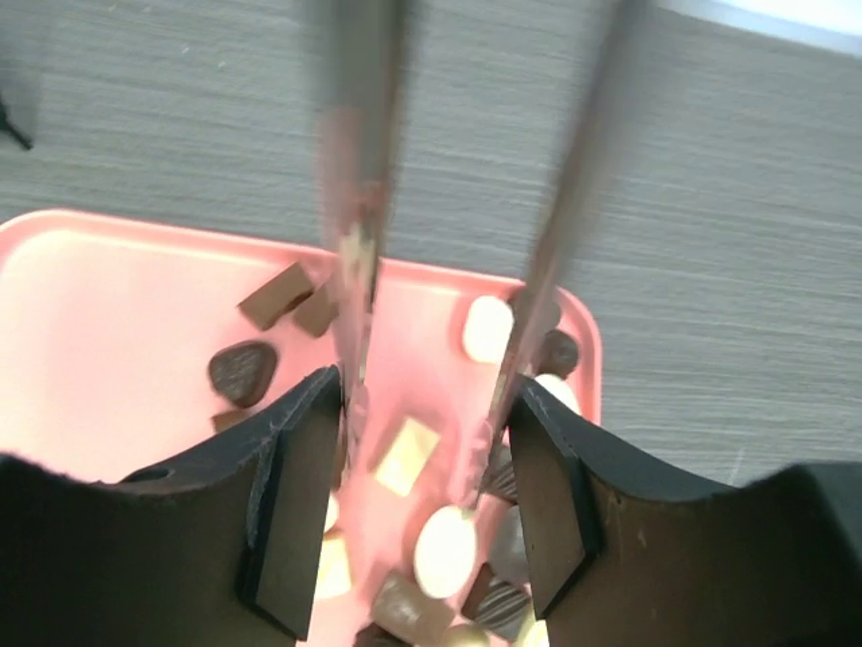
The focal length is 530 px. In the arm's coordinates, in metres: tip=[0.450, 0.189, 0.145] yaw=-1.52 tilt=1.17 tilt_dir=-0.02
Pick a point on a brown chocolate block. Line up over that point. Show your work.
Brown chocolate block: pixel (283, 293)
Spot straight below the gripper: (385, 427)
Gap right in the picture ≈ -0.052 m
Gap up in the picture ≈ 0.060 m
Picture right, in the arm's axes = (cos(yaw), sin(yaw)) = (cos(-1.52), sin(-1.52)) = (0.051, -0.999)
Picture up, in the arm's axes = (-sin(yaw), cos(yaw)) = (0.999, 0.051)
Move = gap right × picture right + gap up × picture up = -0.052 × (0.051, -0.999) + 0.060 × (0.999, 0.051) = (0.057, 0.055) m
Goal = tip + move = (0.450, 0.189) + (0.057, 0.055) = (0.507, 0.244) m
Length of the move = √(0.057² + 0.055²) = 0.079 m
Lined up to begin with (within 0.02 m)? 0.079 ≥ 0.02, so no
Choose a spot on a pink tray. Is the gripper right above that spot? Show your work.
Pink tray: pixel (117, 306)
Spot straight below the gripper: (385, 427)
Gap right in the picture ≈ -0.130 m
Gap up in the picture ≈ 0.053 m
Picture right, in the arm's axes = (cos(yaw), sin(yaw)) = (cos(-1.52), sin(-1.52)) = (0.051, -0.999)
Picture up, in the arm's axes = (-sin(yaw), cos(yaw)) = (0.999, 0.051)
Move = gap right × picture right + gap up × picture up = -0.130 × (0.051, -0.999) + 0.053 × (0.999, 0.051) = (0.046, 0.133) m
Goal = tip + move = (0.450, 0.189) + (0.046, 0.133) = (0.496, 0.322) m
Length of the move = √(0.046² + 0.133²) = 0.141 m
Lined up (within 0.02 m)? 0.141 ≥ 0.02, so no
